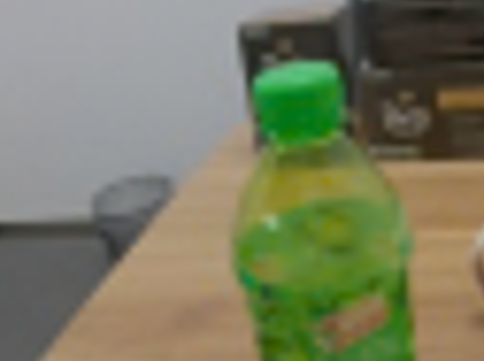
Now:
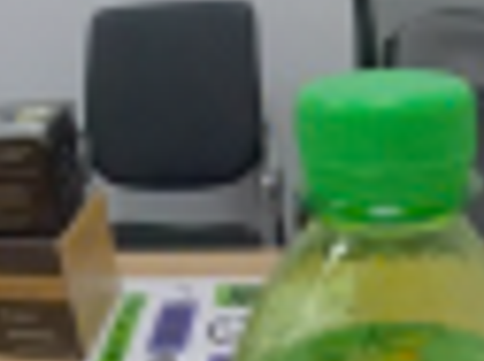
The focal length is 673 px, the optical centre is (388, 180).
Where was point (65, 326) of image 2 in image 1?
out of view
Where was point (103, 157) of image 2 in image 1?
hidden
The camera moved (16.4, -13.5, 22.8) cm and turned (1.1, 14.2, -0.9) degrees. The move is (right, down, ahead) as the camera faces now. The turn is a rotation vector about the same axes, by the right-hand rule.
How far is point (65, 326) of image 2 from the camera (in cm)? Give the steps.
Same point in image 1: out of view, so can't triangulate
Depth by eye: about 40.7 cm
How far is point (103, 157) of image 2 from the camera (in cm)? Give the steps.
Same point in image 1: hidden, so can't triangulate
Depth by eye: about 130.9 cm
